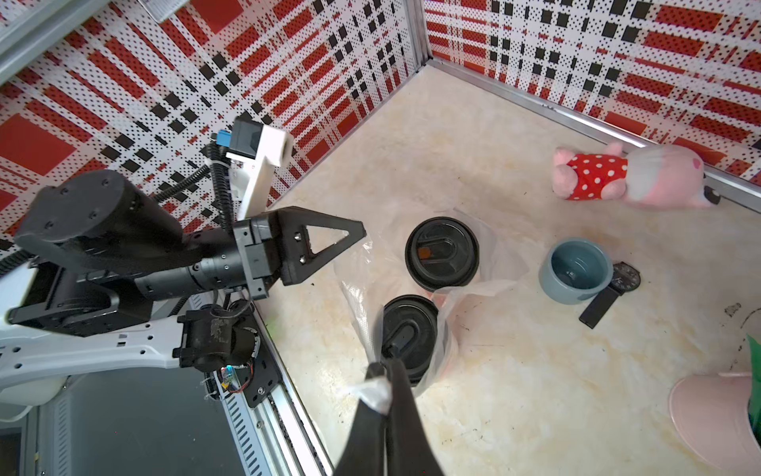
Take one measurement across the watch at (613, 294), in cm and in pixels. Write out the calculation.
Real size ≈ 10.9 cm
Endpoints: (591, 328), (632, 266)
Apparent size = √((632 − 591)² + (328 − 266)²) = 74 px
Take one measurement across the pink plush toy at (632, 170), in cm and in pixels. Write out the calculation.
Real size ≈ 8.0 cm
Endpoints: (631, 203), (634, 150)
Apparent size = √((634 − 631)² + (203 − 150)²) = 53 px
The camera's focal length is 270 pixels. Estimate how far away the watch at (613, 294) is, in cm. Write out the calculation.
Distance = focal length × real size / apparent size = 270 × 10.9 / 74 = 39.8 cm
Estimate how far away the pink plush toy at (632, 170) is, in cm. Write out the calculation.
Distance = focal length × real size / apparent size = 270 × 8.0 / 53 = 40.8 cm
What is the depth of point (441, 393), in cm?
41.2
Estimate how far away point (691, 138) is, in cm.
45.8
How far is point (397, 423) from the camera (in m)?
0.068
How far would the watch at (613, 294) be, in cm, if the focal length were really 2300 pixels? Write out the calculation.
Distance = focal length × real size / apparent size = 2300 × 10.9 / 74 = 338.8 cm
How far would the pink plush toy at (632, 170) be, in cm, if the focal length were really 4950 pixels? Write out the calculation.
Distance = focal length × real size / apparent size = 4950 × 8.0 / 53 = 747.2 cm
